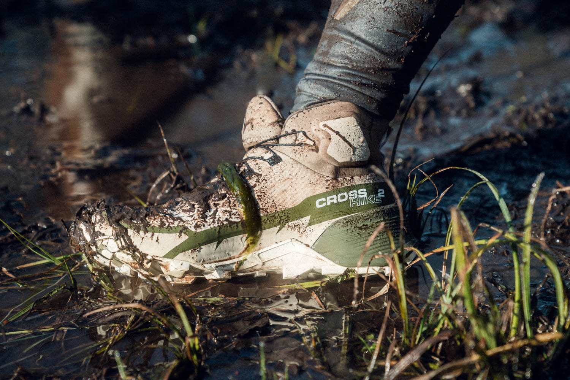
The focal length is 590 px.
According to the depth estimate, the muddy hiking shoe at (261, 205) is 523mm from the camera.
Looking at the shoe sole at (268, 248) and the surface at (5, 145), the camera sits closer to the shoe sole at (268, 248).
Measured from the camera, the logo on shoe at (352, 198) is 522mm away.
